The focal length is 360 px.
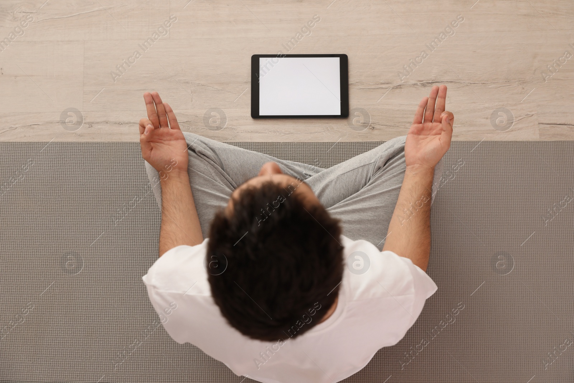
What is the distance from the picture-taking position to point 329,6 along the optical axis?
111 centimetres

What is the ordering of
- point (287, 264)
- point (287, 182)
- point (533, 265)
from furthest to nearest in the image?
1. point (533, 265)
2. point (287, 182)
3. point (287, 264)

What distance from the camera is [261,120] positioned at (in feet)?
3.51

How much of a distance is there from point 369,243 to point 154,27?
3.08 feet

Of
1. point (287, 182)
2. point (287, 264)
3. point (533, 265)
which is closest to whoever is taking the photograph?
point (287, 264)

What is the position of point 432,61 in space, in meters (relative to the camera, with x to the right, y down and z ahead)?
(0.44, -0.40, 1.10)

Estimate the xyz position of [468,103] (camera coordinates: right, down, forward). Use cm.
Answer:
(54, -26, 107)

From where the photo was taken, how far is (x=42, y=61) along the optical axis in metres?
1.09

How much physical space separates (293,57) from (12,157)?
2.81 feet

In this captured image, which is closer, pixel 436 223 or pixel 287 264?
pixel 287 264

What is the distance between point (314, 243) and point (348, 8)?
2.96 feet

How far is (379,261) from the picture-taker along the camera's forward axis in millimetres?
602

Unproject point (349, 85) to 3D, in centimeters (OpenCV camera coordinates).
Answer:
(19, -32, 109)

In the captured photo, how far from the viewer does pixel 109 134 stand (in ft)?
3.44

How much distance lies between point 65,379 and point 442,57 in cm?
139

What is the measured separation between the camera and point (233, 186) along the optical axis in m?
0.85

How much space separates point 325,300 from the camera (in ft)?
1.67

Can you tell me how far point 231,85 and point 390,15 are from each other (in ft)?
1.77

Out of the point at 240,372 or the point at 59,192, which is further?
the point at 59,192

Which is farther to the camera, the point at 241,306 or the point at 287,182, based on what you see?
the point at 287,182

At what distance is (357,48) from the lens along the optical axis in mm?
1103

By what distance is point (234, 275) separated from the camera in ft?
1.59

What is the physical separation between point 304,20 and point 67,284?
3.32 ft
